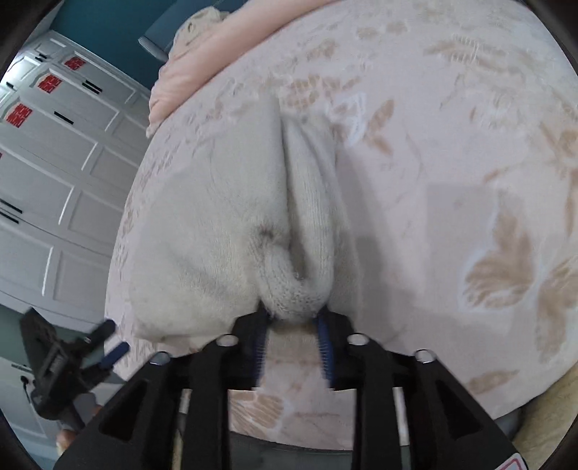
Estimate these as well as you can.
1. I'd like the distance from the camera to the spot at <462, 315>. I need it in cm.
10.4 centimetres, roughly.
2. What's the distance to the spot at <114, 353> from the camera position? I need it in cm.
Approximately 21.7 centimetres.
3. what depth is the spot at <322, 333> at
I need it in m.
Close to 0.088 metres.
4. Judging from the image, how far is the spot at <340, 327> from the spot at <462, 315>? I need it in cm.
I get 8.7 centimetres.
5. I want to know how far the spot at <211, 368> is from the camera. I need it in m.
Looks like 0.062 metres.
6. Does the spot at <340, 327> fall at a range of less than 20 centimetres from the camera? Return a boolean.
true
